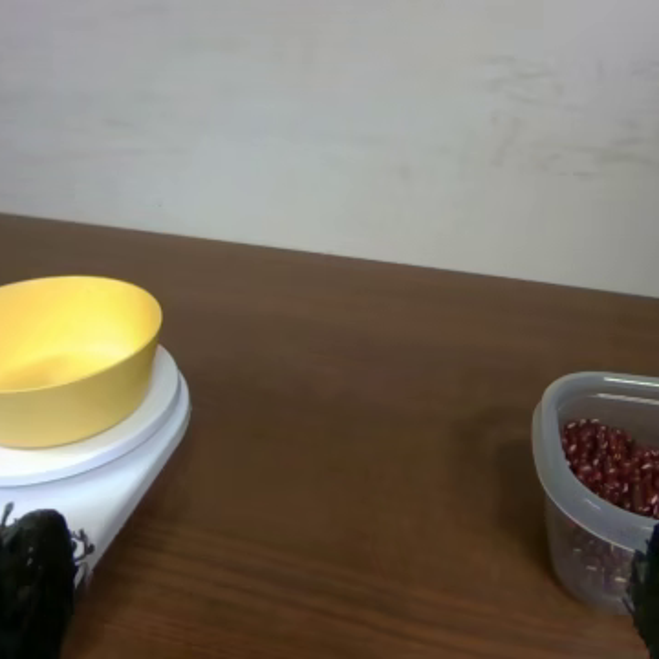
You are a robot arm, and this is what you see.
end effector lateral offset to the bowl at (x=32, y=356)	203 millimetres to the left
the bowl at (x=32, y=356) depth	360 millimetres
